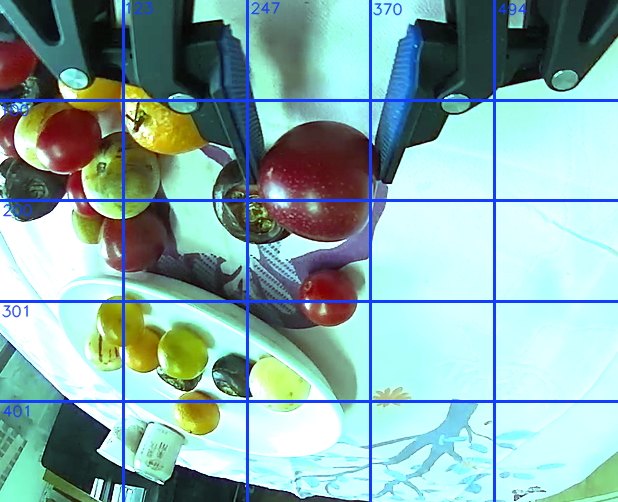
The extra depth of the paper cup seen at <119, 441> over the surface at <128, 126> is 359 mm.
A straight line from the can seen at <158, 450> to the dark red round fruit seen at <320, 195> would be 545 mm long.
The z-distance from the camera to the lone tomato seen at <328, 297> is 182 mm.
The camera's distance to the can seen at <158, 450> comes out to 474 mm.
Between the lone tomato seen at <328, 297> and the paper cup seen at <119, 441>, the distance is 518 mm.
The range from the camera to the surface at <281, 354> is 200 mm.
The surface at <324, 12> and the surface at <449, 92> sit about 68 mm from each other.
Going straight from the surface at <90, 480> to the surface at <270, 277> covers 1519 mm.
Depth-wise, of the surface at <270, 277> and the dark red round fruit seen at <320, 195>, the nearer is the dark red round fruit seen at <320, 195>.
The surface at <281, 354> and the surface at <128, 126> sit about 141 mm from each other.
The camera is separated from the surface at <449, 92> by 73 mm.
